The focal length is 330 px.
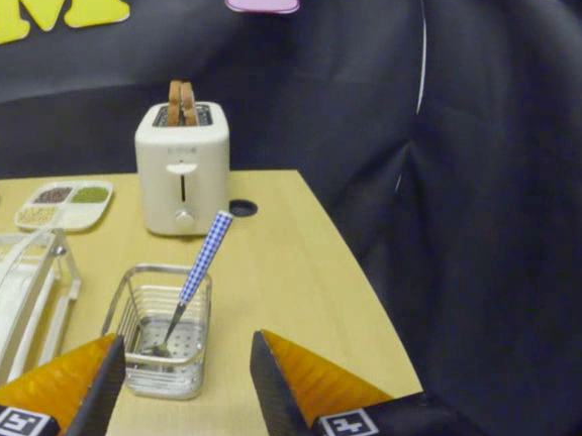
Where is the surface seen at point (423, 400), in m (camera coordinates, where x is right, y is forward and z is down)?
(0.049, 0.081, 0.065)

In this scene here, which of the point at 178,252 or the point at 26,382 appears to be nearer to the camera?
the point at 26,382

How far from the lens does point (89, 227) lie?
416mm

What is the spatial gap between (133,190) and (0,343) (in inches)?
15.79

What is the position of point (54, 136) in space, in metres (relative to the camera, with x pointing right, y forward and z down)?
(-0.497, 0.545, -0.208)

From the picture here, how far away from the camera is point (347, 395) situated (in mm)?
95

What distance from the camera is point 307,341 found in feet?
1.035

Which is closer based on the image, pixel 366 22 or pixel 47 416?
pixel 47 416

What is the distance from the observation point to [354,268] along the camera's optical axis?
16.90 inches

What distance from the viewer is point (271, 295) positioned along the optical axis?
364 mm

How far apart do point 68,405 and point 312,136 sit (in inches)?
29.11

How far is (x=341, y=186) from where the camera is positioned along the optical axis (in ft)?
2.721

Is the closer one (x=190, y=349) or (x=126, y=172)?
(x=190, y=349)

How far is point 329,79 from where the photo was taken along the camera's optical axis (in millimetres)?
678

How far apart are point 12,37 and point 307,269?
0.782 meters

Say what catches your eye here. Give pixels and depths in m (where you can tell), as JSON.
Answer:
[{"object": "white divided tray", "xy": [64, 206], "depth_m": 0.439}, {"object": "cream toaster", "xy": [182, 170], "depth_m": 0.362}, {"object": "pale wooden table", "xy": [286, 286], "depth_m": 0.383}, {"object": "spoon", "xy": [192, 276]}, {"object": "small clear basket", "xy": [158, 336]}]

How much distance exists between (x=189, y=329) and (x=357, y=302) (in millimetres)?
197

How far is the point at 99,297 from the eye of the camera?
1.007 feet
